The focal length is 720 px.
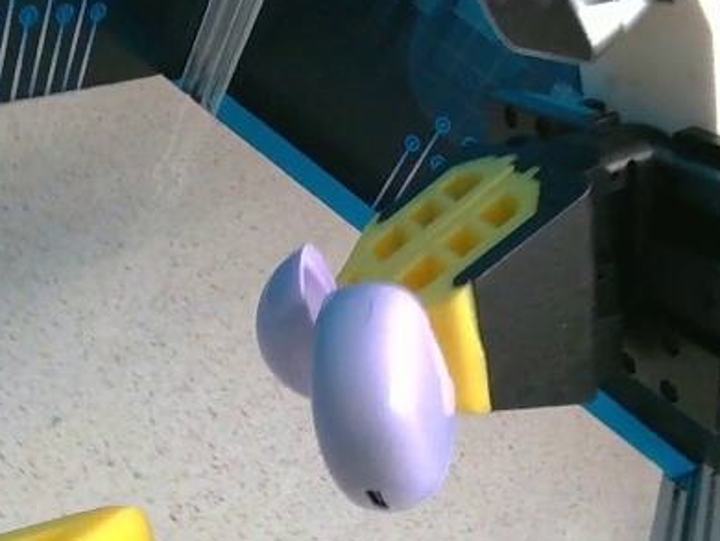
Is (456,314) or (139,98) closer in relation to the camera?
(456,314)

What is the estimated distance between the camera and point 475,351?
0.518 feet

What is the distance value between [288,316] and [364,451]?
1.35 inches

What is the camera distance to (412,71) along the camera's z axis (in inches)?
30.27

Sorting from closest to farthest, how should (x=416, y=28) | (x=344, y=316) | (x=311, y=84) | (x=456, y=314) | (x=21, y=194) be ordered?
(x=344, y=316) → (x=456, y=314) → (x=21, y=194) → (x=416, y=28) → (x=311, y=84)

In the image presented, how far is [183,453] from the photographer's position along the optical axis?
0.495 metres

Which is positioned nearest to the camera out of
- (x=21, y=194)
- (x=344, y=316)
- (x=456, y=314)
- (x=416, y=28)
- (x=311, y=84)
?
(x=344, y=316)

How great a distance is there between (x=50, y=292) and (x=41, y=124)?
0.210 metres

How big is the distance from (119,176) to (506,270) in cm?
58.6

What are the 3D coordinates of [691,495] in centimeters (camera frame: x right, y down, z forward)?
(34.7, 23.7, 71.1)

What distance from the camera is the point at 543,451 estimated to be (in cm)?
65.5

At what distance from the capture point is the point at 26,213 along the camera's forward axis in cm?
59.7

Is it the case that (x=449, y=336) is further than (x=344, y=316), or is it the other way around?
(x=449, y=336)

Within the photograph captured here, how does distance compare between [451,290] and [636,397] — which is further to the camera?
[636,397]

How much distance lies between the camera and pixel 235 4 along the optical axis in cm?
81.7

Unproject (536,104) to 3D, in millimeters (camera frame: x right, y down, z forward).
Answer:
(50, -47, 201)

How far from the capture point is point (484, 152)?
0.190 m

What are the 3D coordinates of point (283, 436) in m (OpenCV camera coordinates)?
(-0.055, 0.123, 0.542)

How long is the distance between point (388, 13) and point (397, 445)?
700 mm

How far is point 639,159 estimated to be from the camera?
16.3 centimetres

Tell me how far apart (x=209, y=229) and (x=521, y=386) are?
0.545 metres

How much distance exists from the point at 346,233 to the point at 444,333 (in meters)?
0.624

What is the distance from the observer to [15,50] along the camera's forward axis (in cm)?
65.5
